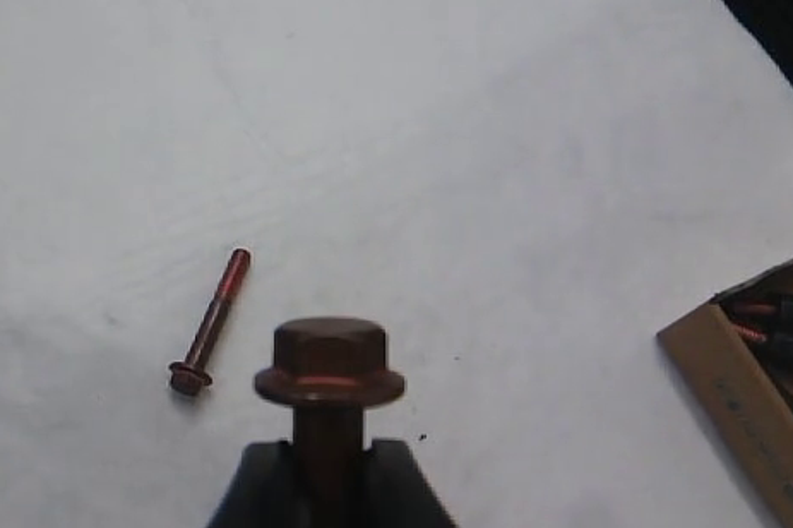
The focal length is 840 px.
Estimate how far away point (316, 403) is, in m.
0.10
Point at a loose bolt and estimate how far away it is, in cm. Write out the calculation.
Position in the image: (213, 319)
Opposite edges: (183, 395), (229, 255)
Size in pixels = sqrt((229 - 183)^2 + (395 - 255)^2) = 147 px
Physical size ≈ 7.1 cm
Distance = focal length * physical size / size in pixels = 840 * 7.1 / 147 = 40.6 cm
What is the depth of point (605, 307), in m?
0.42
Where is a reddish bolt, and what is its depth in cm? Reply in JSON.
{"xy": [329, 367], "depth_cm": 9.9}
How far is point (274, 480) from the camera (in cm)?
9.5
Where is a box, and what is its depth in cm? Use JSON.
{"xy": [766, 403], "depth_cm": 37.2}
